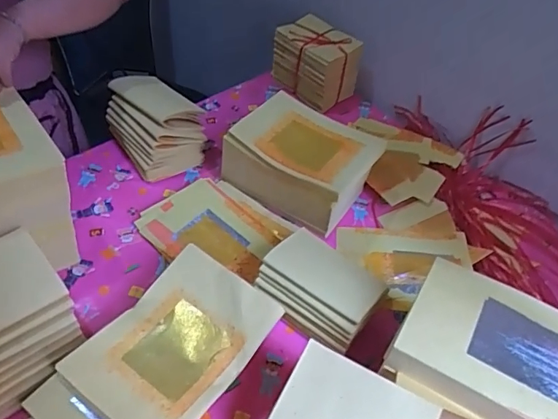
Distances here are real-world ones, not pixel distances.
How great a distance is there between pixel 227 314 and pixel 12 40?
48.7 cm

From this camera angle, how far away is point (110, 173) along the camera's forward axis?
88.0cm

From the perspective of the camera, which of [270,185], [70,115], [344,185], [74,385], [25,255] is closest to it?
[74,385]

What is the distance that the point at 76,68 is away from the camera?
1.426 meters

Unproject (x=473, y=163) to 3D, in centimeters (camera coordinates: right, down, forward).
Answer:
(39.4, -9.4, 96.0)

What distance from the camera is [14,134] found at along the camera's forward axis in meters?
0.656

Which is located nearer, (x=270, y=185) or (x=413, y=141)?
(x=270, y=185)

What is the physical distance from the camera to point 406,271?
2.593ft

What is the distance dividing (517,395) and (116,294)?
0.549 metres

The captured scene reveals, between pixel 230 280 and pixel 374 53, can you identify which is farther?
pixel 374 53

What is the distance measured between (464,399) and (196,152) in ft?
1.969

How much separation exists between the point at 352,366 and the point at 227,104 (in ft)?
2.267

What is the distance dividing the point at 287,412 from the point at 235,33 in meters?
1.069

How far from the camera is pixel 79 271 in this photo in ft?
2.416

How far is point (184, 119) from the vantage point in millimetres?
852

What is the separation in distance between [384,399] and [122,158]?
63.8 centimetres

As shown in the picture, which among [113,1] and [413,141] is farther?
[413,141]

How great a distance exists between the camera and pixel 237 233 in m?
0.809

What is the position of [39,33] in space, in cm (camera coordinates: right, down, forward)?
(-36.5, -26.8, 71.5)

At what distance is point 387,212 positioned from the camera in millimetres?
885

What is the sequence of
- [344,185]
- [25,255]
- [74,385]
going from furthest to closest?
[344,185], [25,255], [74,385]

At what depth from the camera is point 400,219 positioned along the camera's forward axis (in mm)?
871

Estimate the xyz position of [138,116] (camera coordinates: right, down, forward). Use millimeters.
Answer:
(-257, -170, 861)
